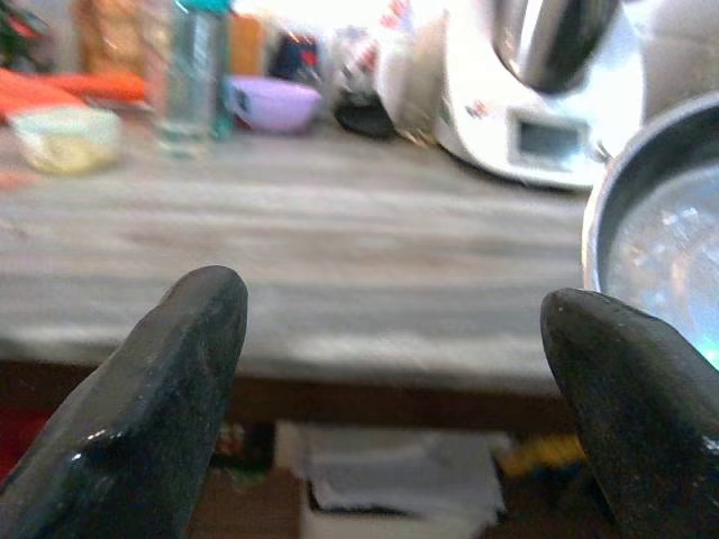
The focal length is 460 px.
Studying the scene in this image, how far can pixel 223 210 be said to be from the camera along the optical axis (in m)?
0.407

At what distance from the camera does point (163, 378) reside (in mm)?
63

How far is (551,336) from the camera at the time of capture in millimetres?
99

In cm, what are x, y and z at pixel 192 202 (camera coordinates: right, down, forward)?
(-15.6, -5.9, 41.4)

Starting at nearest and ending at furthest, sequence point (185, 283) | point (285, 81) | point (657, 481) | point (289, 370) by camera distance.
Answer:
point (657, 481)
point (185, 283)
point (289, 370)
point (285, 81)

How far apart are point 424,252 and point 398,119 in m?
0.474

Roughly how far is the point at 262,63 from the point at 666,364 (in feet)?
2.569

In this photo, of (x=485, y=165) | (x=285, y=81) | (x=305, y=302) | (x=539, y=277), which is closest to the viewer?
(x=305, y=302)

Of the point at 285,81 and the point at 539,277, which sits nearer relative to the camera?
the point at 539,277

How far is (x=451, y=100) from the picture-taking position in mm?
635

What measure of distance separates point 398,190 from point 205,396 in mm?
467

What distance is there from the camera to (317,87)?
770 millimetres

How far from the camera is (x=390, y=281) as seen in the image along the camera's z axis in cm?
33.5

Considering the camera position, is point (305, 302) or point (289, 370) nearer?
point (289, 370)

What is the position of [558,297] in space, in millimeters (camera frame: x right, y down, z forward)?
(41, 6, 96)

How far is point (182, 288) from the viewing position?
0.088 metres

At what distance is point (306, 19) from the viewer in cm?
75.6

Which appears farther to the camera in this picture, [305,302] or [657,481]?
[305,302]

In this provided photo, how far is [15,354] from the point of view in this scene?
0.752 feet

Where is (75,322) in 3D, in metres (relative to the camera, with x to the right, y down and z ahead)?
(-0.159, 0.030, 0.250)

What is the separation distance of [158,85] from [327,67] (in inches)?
14.32

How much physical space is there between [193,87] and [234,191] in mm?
144
